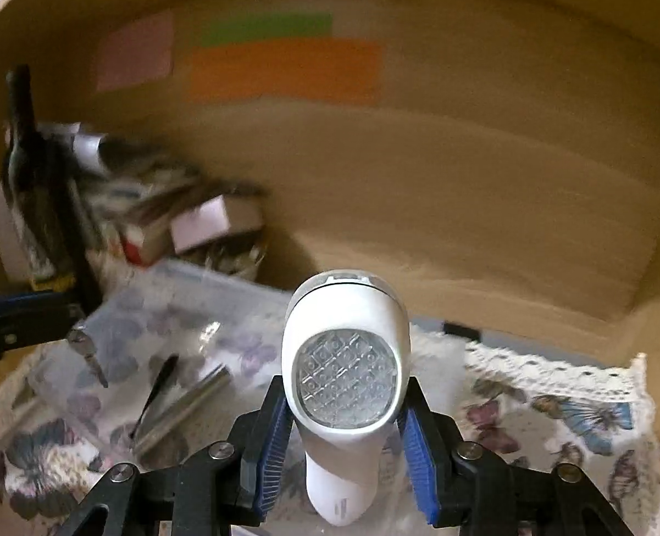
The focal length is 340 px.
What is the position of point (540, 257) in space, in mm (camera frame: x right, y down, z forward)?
(206, -15, 289)

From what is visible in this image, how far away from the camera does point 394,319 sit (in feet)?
0.305

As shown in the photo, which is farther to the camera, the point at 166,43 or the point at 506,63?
the point at 166,43

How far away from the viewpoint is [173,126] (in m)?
0.348

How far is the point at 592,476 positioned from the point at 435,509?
0.775 ft

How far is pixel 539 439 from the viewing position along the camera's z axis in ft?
0.667

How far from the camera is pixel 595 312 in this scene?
11.28 inches

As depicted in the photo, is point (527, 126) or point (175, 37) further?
point (175, 37)

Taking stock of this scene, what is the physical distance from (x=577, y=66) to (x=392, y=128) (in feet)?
0.600

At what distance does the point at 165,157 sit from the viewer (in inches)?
14.27

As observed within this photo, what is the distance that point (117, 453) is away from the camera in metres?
0.183

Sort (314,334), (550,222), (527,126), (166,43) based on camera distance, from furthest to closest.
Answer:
(166,43) → (550,222) → (527,126) → (314,334)

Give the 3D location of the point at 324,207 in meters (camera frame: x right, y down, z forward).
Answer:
(-0.006, -0.062, 0.345)

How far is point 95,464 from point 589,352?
0.501 meters

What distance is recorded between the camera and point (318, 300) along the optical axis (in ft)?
0.313

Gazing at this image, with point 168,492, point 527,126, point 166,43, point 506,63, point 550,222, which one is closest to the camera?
point 168,492

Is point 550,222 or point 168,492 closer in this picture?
point 168,492

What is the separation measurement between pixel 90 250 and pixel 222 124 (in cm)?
19.8

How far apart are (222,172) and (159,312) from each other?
0.547ft

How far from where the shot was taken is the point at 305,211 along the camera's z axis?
353mm

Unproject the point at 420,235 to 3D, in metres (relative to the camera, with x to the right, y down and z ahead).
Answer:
(0.088, -0.033, 0.325)

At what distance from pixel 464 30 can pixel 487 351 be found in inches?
11.21

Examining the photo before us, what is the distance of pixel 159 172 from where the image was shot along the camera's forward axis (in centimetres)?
32.8
